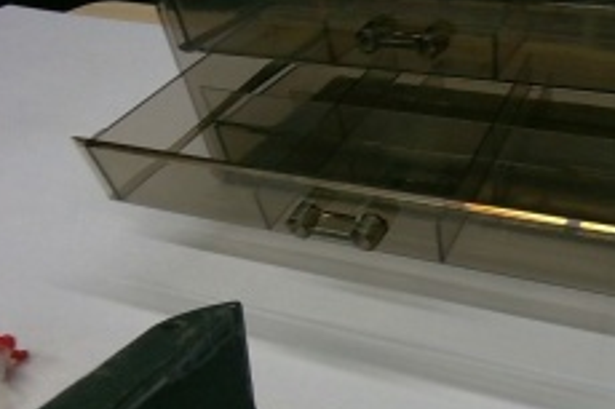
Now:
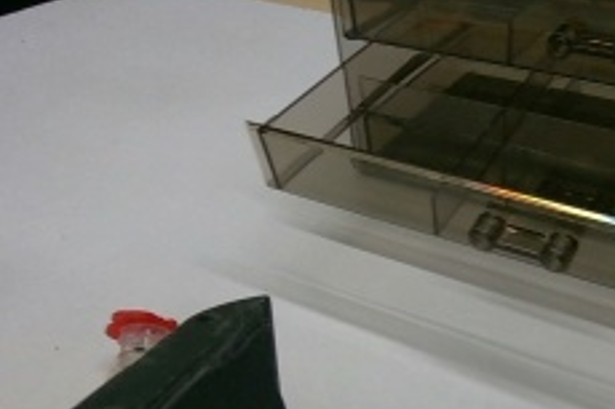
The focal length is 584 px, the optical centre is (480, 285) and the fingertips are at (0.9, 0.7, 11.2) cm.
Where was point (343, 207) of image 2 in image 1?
[184, 212]
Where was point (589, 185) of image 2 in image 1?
[431, 171]
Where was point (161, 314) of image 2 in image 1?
out of view
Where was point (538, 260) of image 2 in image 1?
[351, 241]
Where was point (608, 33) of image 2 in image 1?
[412, 25]
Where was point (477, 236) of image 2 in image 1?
[294, 225]
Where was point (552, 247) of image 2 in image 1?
[359, 227]
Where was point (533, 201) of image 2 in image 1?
[346, 187]
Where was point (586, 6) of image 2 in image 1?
[391, 2]
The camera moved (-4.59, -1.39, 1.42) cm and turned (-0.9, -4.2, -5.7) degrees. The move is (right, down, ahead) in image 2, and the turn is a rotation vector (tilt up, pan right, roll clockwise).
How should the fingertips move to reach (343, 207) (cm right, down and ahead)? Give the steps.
Same point in image 1: (184, 212)
Lens distortion: small
With the camera's turn undone = (184, 212) rotated by (0.9, 4.2, 5.7) degrees = (244, 179)
Parallax in x = 244 - 343 = -99 px
Pixels from centre = 244 - 480 = -236 px
Depth = (focal length * move right - pixels from centre * move ahead) / parallax = (584 * (-4.59) - (-236) * 1.42) / (-99) = (-2680.56 - (-335.12)) / (-99) = -2345.44 / (-99) = 23.7 cm
Right of the camera = (x - centre x) * depth / focal length = (343 - 480) * 23.7 / 584 = -5.6 cm
Down from the camera = (y - centre y) * depth / focal length = (207 - 285) * 23.7 / 584 = -3.2 cm
Offset = (right, down, depth) - fingertips = (-5.6, -3.2, 23.7) - (0.9, 0.7, 11.2) = (-6.5, -3.9, 12.5) cm
Between the fingers? no
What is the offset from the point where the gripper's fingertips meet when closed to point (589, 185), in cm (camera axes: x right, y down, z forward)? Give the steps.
Same point in image 1: (431, 171)
Lens distortion: small
With the camera's turn undone = (431, 171) rotated by (0.9, 4.2, 5.7) degrees = (486, 160)
Parallax in x = 486 - 589 = -103 px
Pixels from centre = 486 - 480 = 6 px
Depth = (focal length * move right - pixels from centre * move ahead) / parallax = (584 * (-4.59) - 6 * 1.42) / (-103) = (-2680.56 - 8.52) / (-103) = -2689.08 / (-103) = 26.1 cm
Right of the camera = (x - centre x) * depth / focal length = (589 - 480) * 26.1 / 584 = 4.9 cm
Down from the camera = (y - centre y) * depth / focal length = (185 - 285) * 26.1 / 584 = -4.5 cm
Offset = (right, down, depth) - fingertips = (4.9, -4.5, 26.1) - (0.9, 0.7, 11.2) = (4.0, -5.2, 14.9) cm
Between the fingers? no
